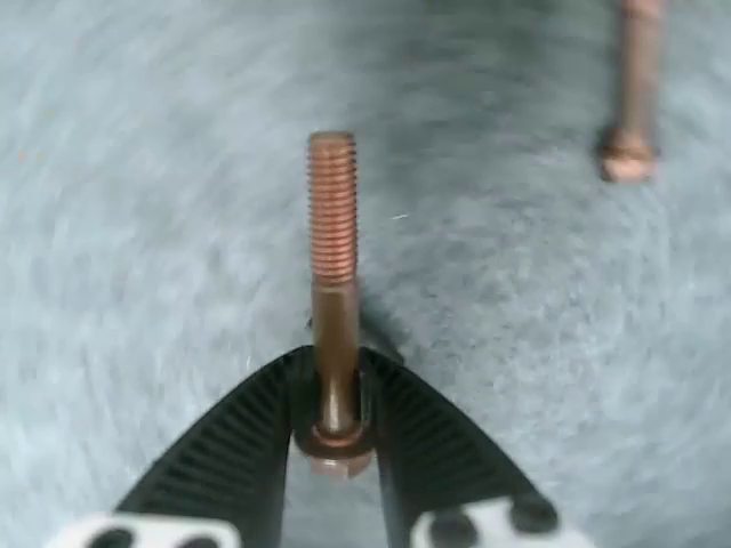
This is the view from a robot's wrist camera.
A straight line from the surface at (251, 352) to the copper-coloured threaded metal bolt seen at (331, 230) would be 10.6 cm long.
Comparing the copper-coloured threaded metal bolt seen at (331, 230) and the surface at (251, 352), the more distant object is the surface at (251, 352).
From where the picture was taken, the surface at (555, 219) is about 18.1 cm away.
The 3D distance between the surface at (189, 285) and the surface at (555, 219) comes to 13.3 cm.
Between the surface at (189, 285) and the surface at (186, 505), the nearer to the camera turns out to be the surface at (186, 505).
